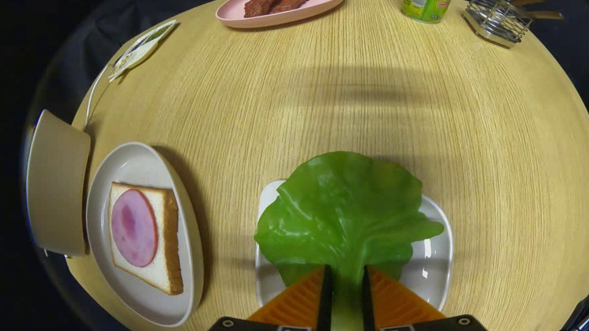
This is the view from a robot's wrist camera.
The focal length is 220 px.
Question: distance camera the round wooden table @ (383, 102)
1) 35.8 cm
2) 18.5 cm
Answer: 2

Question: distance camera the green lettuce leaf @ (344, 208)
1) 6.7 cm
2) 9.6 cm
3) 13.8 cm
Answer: 3

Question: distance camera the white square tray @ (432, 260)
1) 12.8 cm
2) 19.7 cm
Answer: 1

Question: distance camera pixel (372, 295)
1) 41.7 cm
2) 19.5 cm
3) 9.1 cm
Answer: 3

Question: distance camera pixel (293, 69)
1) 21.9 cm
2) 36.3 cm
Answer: 1

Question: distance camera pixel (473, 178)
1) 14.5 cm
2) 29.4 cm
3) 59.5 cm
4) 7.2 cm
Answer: 1

